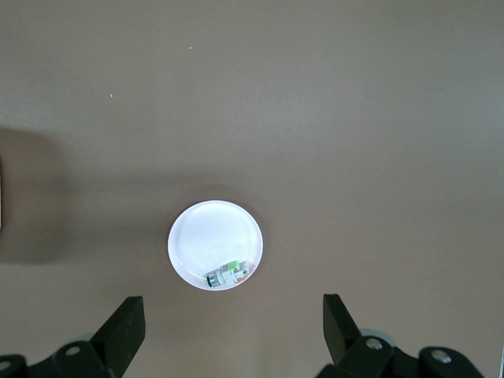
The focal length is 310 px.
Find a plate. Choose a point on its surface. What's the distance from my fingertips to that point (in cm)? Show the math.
Where the fingertips would meet: pixel (233, 301), depth ≈ 16.4 cm
Plate: pixel (214, 234), depth ≈ 60.5 cm
Forward = object depth - fingertip depth = 60.5 - 16.4 = 44.1 cm
Right of the fingertips ≈ -6.7 cm
Down from the fingertips ≈ 2.8 cm
Straight-line distance = √(forward² + right² + down²) = √(44.1² + (-6.7)² + 2.8²) = 44.7 cm
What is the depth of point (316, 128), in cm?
59.1
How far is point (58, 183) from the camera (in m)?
0.570
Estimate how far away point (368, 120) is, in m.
0.595
